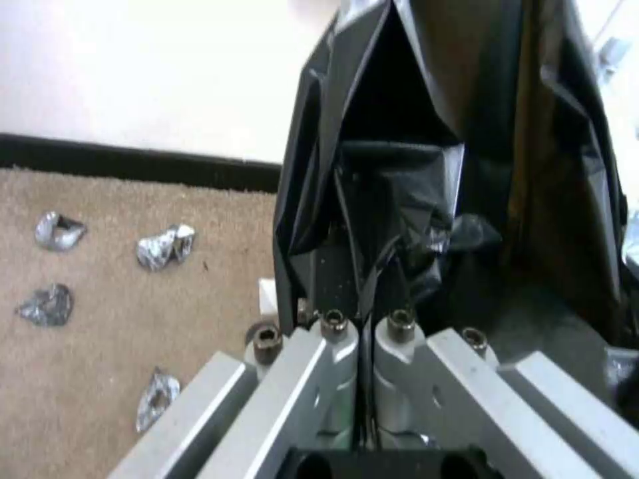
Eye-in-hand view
How far does the spot at pixel 148,237 lie from the point of view of this shot (mm)? Roughly is fine.

Roughly 549 mm from the viewpoint.

Which is nearer in depth, the spot at pixel 113,390 or the spot at pixel 62,195?

It looks like the spot at pixel 113,390 is nearer.

Calculate the distance from the spot at pixel 148,237 to the spot at pixel 85,313. (in mm) Roughly is fine.

Close to 129 mm.

Depth to the spot at pixel 37,380, please. (in mm) Roughly is fine.

Estimated at 409 mm.

Report the depth value at the spot at pixel 16,355. (in mm) Roughly is fine.

That's 417 mm.

